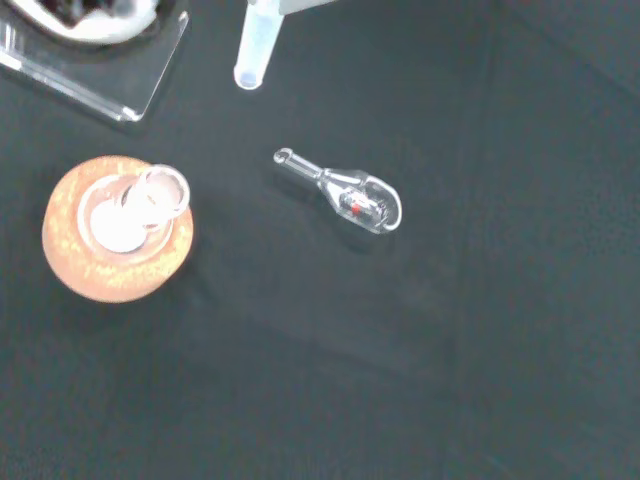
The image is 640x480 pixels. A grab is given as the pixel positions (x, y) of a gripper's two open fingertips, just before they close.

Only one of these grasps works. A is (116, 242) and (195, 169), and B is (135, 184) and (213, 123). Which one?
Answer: A

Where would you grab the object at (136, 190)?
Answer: [[112, 152], [191, 258]]

